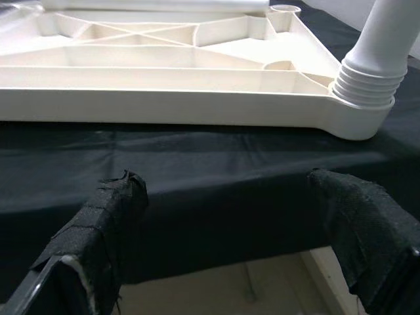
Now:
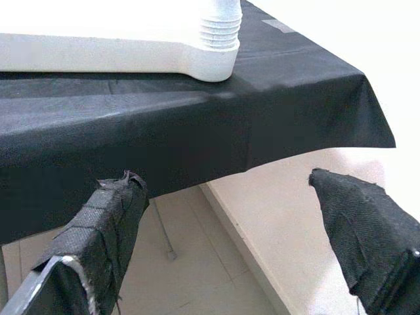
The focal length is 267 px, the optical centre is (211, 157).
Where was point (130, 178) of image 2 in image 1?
on the gripper
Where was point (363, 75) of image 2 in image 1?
out of view
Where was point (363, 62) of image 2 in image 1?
out of view
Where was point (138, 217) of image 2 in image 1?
on the gripper
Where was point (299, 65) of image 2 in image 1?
out of view
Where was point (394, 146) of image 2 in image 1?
out of view
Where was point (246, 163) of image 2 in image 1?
hidden
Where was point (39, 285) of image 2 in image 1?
on the gripper
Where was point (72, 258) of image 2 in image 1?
on the gripper
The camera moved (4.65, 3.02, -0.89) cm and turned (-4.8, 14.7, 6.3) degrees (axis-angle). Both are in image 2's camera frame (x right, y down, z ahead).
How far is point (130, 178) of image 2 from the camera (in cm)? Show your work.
Same point in image 1: it moves with the camera, so can't triangulate
Estimated depth ~ 9.2 cm
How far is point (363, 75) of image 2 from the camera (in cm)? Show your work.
Same point in image 1: out of view, so can't triangulate
Estimated depth ~ 37.5 cm
